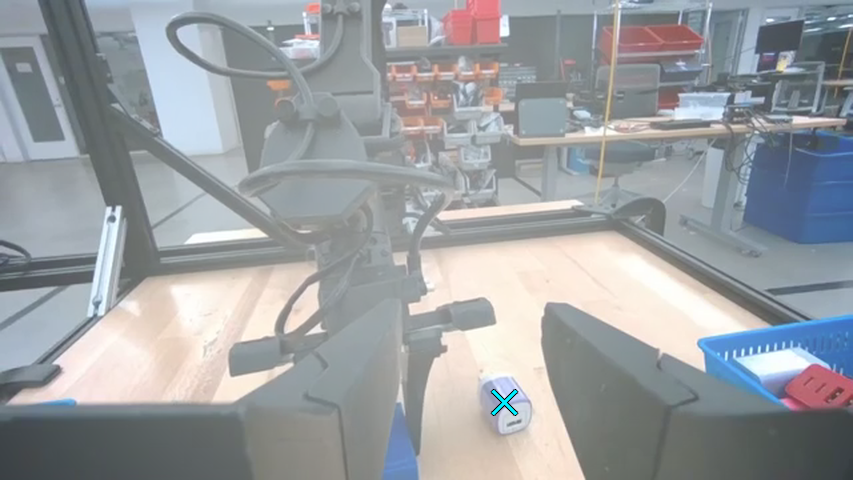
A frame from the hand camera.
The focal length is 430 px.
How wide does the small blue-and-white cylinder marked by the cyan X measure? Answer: Close to 3.8 cm.
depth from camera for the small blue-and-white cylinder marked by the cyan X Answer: 31.0 cm or so.
